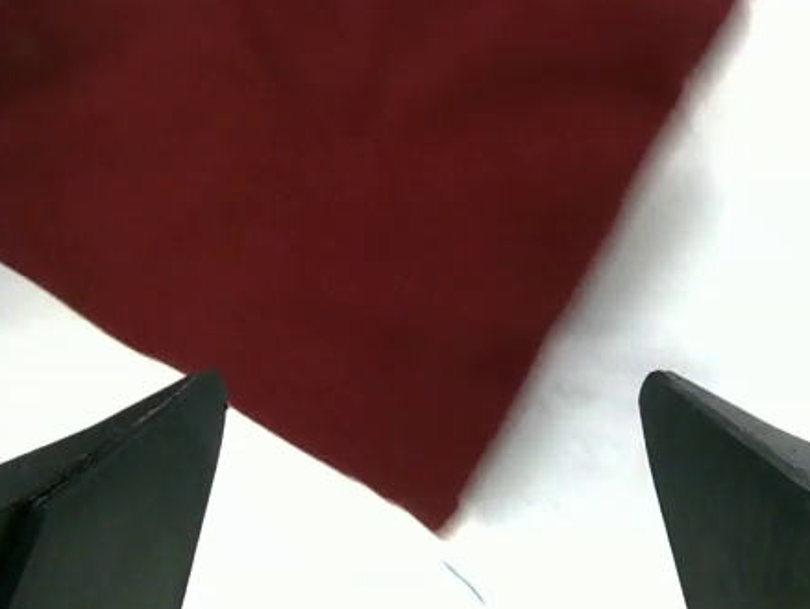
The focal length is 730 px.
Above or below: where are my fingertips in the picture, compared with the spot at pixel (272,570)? above
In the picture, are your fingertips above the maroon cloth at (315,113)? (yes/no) no
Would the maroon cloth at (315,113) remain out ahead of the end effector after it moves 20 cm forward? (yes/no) no
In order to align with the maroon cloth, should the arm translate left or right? left
